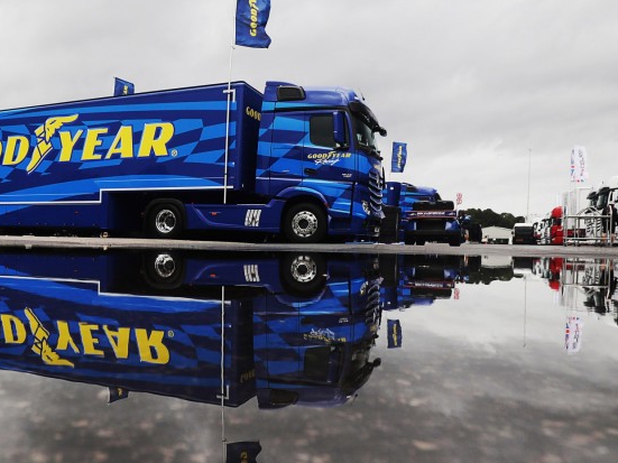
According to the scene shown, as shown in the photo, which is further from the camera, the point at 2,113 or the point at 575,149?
the point at 575,149

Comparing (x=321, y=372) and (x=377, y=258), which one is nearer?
(x=321, y=372)

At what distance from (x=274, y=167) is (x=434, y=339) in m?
8.69

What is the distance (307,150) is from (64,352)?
878 cm

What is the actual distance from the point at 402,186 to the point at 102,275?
18.2m

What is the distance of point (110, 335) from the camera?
2.08 metres

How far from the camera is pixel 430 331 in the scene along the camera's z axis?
2270 millimetres

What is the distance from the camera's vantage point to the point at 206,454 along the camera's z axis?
0.99 m

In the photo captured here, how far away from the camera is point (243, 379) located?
1.49 m

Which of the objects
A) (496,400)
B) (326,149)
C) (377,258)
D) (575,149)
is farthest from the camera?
(575,149)

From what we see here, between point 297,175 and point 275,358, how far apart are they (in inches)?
342

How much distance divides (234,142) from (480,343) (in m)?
9.30

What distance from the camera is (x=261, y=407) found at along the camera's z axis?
125 cm

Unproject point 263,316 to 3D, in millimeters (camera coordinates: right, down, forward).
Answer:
(-239, 446, 2562)

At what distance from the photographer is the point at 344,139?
10008mm

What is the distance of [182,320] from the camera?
2.41m

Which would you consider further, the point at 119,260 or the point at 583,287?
the point at 119,260

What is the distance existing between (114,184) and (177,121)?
7.28 ft

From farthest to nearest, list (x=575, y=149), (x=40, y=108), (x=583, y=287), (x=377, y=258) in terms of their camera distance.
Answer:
(x=575, y=149)
(x=40, y=108)
(x=377, y=258)
(x=583, y=287)

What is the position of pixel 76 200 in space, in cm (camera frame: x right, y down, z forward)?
(-575, -79, 1223)

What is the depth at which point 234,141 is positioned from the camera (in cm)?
1069

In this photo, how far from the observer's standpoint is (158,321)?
2.38 m

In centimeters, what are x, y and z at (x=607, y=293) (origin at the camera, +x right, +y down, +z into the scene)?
(241, 50, 385)
